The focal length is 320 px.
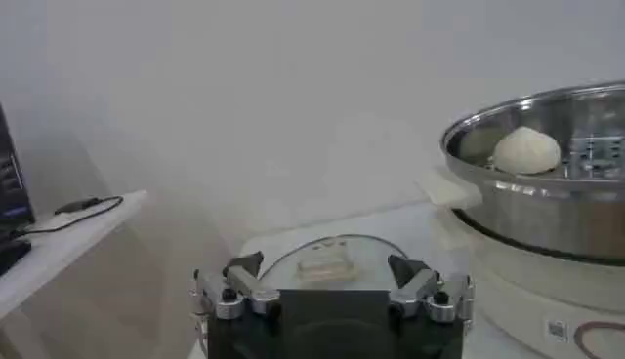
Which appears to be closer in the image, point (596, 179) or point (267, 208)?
point (596, 179)

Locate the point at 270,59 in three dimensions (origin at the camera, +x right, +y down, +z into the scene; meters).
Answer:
(-0.079, -0.242, 0.648)

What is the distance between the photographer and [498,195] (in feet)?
0.959

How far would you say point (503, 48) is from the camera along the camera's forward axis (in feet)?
1.893

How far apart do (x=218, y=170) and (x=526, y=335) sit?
640 millimetres

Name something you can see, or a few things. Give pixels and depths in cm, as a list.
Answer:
- lid [327,261]: 54.8 cm
- steamer [547,184]: 24.9 cm

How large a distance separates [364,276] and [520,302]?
256 millimetres

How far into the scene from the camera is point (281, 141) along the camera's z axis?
711mm

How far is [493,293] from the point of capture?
365 mm

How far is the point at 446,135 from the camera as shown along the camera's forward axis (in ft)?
1.363

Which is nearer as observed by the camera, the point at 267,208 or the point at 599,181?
the point at 599,181

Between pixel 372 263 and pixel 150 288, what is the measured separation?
2.295 ft

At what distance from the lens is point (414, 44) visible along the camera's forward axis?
1.971 ft

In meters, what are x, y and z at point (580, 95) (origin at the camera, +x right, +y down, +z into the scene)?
(0.359, -0.113, 0.425)

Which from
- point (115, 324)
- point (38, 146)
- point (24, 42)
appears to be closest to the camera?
point (24, 42)

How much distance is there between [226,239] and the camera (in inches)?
32.80

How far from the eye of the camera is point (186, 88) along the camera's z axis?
692 millimetres

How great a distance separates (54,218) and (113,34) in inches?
15.55
